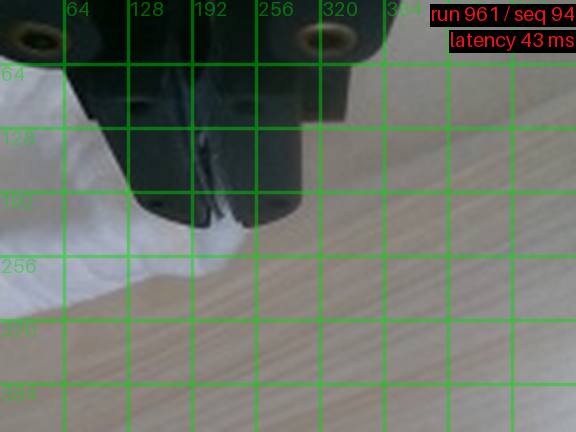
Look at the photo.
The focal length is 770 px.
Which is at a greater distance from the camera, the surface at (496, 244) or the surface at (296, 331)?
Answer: surface at (296, 331)
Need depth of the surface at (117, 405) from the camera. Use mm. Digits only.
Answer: 253
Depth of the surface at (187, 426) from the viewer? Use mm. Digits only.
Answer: 254
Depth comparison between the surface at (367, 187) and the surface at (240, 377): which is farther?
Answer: surface at (240, 377)
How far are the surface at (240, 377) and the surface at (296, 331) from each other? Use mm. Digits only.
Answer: 29
